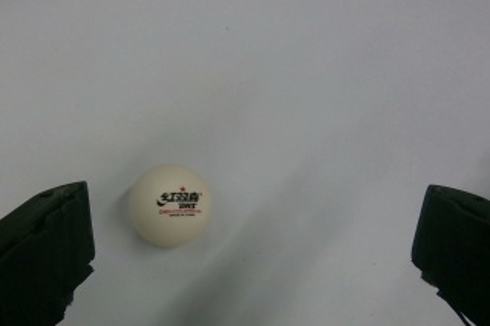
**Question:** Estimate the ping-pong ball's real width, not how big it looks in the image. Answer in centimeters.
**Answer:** 3.6 cm

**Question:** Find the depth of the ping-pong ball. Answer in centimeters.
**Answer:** 14.2 cm

